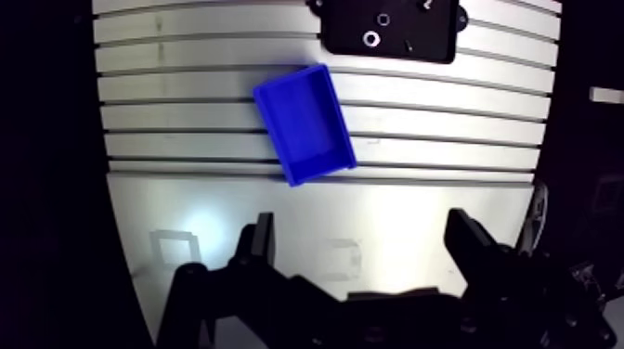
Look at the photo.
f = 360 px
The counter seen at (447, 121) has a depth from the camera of 54 centimeters.
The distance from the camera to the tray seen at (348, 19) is 48 centimeters.
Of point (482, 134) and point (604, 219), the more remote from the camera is point (604, 219).
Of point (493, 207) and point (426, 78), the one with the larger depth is point (493, 207).
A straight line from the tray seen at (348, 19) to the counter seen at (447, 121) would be 23 centimeters long.
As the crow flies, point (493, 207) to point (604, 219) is 206 centimeters.
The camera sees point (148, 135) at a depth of 55 centimeters.
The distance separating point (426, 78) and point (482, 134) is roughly 14 centimeters.
